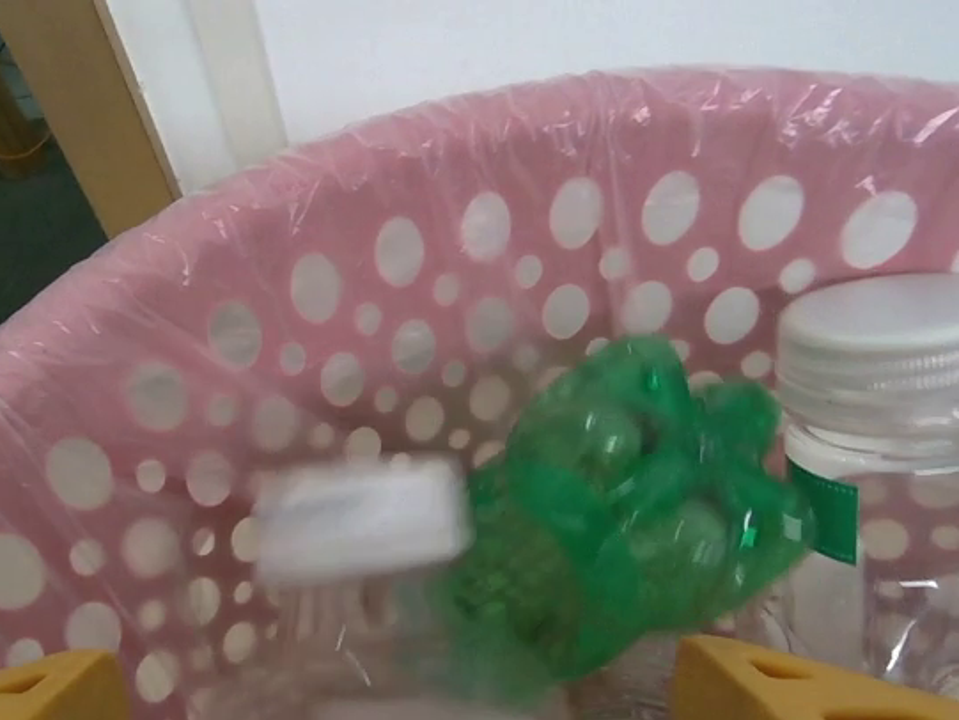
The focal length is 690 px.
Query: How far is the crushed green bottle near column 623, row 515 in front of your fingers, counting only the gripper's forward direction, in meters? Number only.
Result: 0.044
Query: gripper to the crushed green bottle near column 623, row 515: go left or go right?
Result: right
